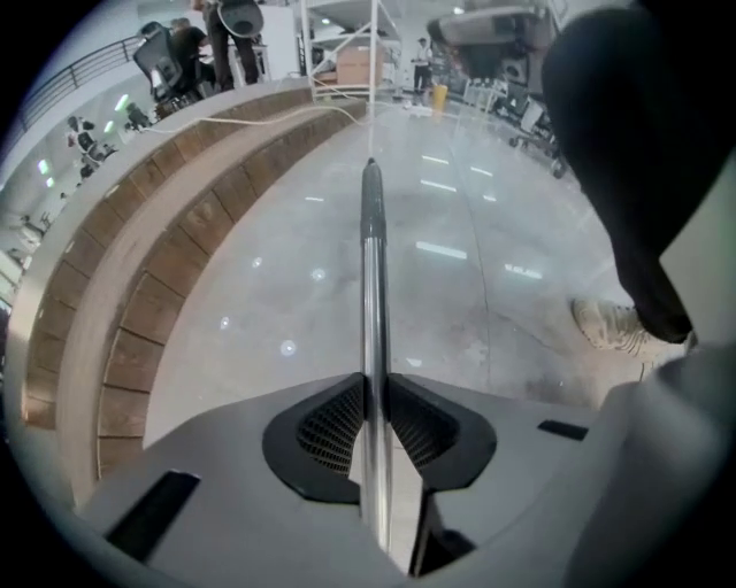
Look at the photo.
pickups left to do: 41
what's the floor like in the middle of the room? it's a smooth, shiny grey floor that reflects the ceiling lights.
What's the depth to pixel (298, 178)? 13 inches
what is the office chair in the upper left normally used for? it's for sitting on, usually while working at a desk.
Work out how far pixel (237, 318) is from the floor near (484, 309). 13 inches
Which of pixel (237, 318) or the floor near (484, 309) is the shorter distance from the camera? pixel (237, 318)
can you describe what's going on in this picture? it's a fisheye view of a big bright indoor space, with a metal rod sticking out from the grey device in the foreground. curved wooden steps run along the left, and a few people, chairs and a white shelving unit are in the background. someone's leg and patterned shoe are close by on the right.
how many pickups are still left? 41 pickups
